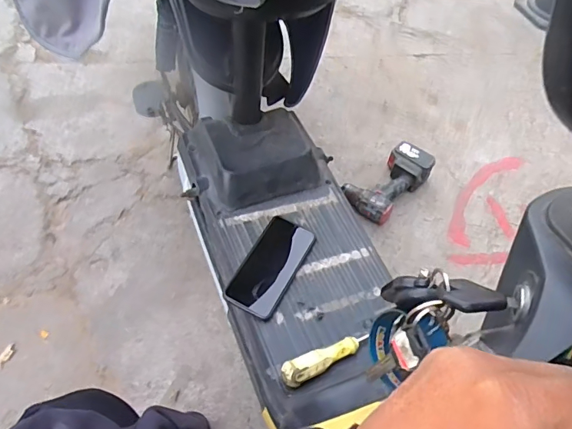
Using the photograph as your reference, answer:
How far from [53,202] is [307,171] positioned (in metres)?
0.684

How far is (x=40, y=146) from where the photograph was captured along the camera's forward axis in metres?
1.178

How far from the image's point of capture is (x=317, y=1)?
1.773 ft

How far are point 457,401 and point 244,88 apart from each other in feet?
2.080

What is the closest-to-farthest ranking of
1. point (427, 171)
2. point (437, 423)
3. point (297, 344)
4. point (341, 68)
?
point (437, 423) < point (297, 344) < point (427, 171) < point (341, 68)

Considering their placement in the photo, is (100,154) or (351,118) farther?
(351,118)

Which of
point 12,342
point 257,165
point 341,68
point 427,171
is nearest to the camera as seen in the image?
point 257,165

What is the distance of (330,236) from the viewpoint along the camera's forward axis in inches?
28.30

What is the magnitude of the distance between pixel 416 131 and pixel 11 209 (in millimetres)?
1116

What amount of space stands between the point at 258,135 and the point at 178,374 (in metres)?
0.500

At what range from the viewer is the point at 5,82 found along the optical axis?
1.314 metres

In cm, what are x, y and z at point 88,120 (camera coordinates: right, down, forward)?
(-55.4, -26.5, 126.1)

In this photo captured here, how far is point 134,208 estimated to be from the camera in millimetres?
1102

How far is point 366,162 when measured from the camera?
1.243m

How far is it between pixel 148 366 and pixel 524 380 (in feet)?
2.841

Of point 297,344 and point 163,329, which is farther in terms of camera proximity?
point 163,329

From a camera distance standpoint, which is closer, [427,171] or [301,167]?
[301,167]

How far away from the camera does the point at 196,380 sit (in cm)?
89.4

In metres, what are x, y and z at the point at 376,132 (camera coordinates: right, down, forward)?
(0.267, -0.242, 1.334)

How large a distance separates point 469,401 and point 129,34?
5.137 feet

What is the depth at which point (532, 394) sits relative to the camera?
14.7cm

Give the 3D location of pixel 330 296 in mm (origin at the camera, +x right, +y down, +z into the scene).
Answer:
(66, 120, 661)

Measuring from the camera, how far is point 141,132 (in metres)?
1.258
